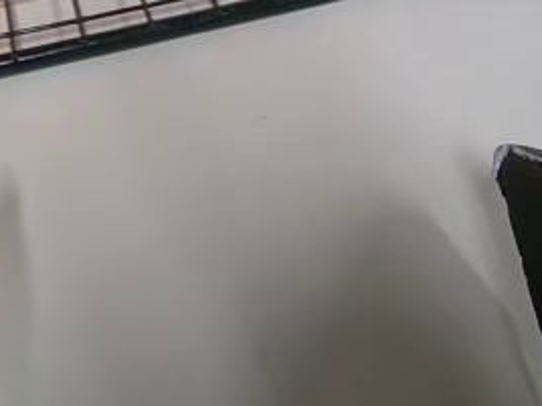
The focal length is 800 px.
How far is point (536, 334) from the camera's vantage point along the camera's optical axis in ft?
0.361

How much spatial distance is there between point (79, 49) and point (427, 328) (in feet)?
0.254

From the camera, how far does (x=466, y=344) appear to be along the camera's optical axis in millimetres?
108

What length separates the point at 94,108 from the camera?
13.5cm

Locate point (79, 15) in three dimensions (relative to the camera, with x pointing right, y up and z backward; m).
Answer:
(-0.036, 0.036, -0.146)

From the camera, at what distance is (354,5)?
15.1cm

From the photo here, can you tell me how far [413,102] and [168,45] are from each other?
45 millimetres

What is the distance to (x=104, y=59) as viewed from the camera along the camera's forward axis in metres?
0.142

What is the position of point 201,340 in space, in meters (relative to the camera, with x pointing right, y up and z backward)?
(-0.010, -0.018, -0.109)

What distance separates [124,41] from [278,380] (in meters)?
0.071

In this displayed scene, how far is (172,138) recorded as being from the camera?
0.131 m

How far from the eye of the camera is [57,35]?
0.474 feet

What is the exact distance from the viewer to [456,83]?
138 mm

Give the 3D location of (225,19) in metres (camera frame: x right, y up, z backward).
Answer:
(-0.009, 0.034, -0.146)

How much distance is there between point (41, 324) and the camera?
110 mm

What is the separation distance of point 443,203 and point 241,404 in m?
0.044

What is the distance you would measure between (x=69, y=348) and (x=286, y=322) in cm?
2.9

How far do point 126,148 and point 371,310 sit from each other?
0.154 feet
